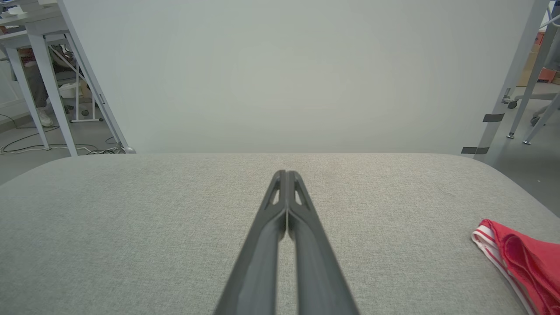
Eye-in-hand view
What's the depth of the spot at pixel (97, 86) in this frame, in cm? The camera sees the spot at pixel (97, 86) at a depth of 74.3 centimetres.
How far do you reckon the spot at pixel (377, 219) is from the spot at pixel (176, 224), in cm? The straight-line distance between the spot at pixel (377, 219) and the spot at pixel (176, 224) is 27.0 centimetres.
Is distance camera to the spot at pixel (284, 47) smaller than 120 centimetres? yes
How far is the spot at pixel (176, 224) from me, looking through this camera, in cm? The distance from the camera to the spot at pixel (176, 224) is 29.4 centimetres.
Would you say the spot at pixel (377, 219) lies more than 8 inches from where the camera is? yes
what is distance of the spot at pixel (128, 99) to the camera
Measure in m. The spot at pixel (128, 99) sits 0.740 metres from the camera.
